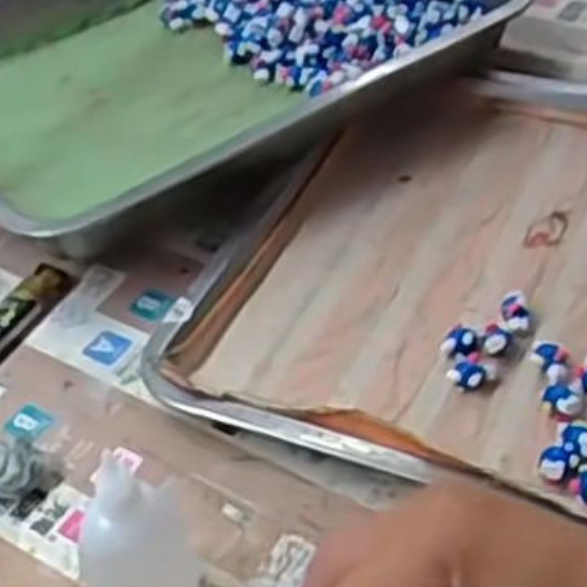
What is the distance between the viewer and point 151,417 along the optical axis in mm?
527

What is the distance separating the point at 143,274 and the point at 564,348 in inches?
8.78

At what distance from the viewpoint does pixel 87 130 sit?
0.686 metres

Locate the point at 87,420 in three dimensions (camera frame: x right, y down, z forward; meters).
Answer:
(-0.099, 0.061, 0.532)

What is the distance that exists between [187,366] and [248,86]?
0.215 metres

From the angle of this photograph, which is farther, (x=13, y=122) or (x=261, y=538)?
(x=13, y=122)

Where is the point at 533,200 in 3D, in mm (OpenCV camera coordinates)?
(129, -49, 607)

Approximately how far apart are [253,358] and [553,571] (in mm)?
252

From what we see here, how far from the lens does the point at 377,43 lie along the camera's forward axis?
655 millimetres

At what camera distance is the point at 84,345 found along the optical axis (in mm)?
569

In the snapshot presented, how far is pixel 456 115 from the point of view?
66.0 cm

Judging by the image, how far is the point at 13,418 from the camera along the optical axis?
1.748 feet

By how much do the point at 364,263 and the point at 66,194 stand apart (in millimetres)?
181

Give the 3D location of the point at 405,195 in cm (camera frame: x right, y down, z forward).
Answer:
(6.3, -5.4, 63.1)

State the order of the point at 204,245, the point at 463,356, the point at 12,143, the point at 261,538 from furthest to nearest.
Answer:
the point at 12,143 → the point at 204,245 → the point at 463,356 → the point at 261,538

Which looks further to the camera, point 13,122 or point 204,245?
point 13,122

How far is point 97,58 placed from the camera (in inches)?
28.32

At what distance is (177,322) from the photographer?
54.7 centimetres

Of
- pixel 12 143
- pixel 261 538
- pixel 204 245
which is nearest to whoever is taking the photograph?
pixel 261 538

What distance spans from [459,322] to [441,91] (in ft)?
0.567

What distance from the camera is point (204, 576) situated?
1.508 ft

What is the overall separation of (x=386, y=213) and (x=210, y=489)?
203 millimetres
